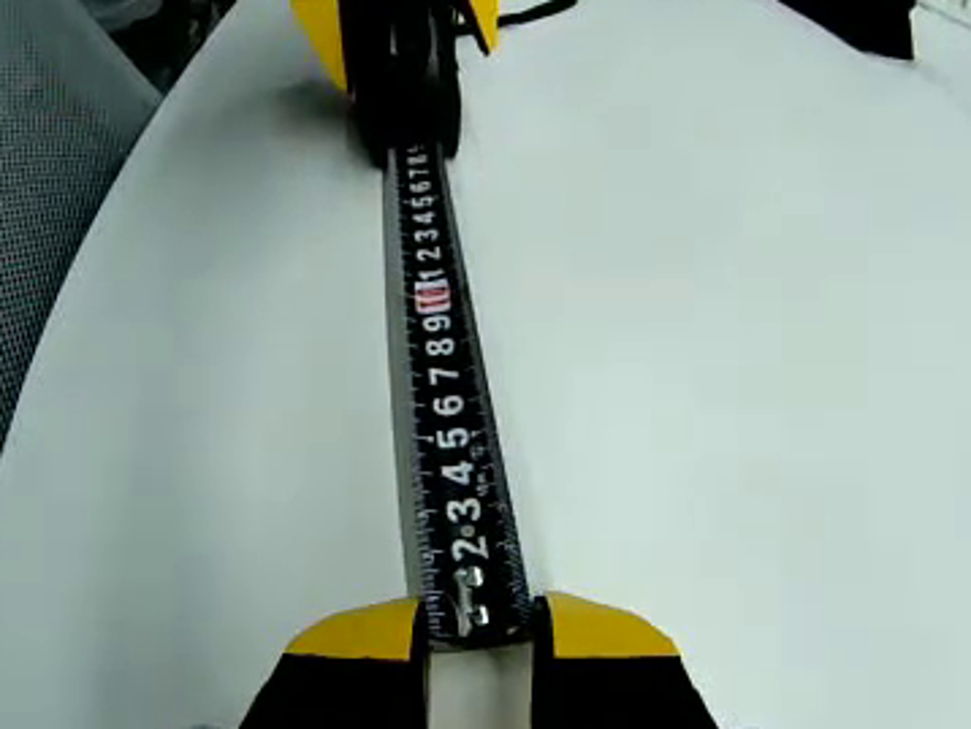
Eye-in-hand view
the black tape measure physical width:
0.024 m
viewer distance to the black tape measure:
0.117 m
